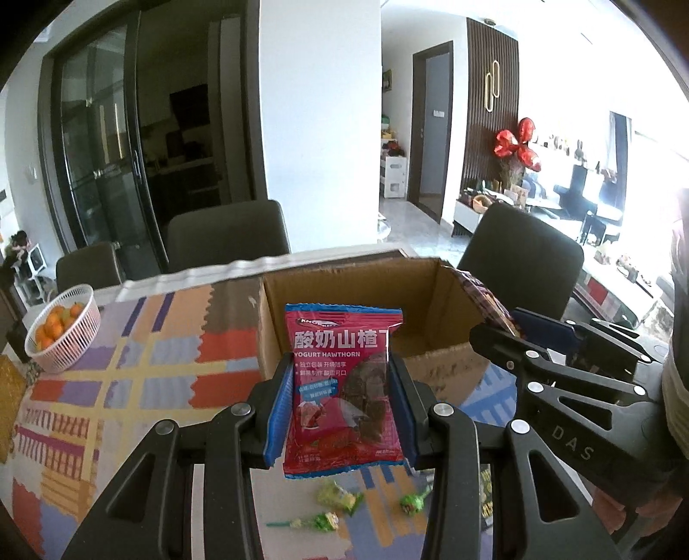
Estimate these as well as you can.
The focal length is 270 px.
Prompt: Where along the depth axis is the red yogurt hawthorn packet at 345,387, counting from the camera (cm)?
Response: 10.7 centimeters

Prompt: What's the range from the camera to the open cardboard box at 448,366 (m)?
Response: 0.220 meters

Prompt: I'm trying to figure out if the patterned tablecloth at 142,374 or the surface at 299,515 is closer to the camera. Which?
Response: The surface at 299,515

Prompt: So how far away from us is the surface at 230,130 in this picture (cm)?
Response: 115.8 centimeters

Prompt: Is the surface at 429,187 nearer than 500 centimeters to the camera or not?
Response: Yes

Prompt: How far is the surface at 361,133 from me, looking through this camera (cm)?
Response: 117.2 centimeters

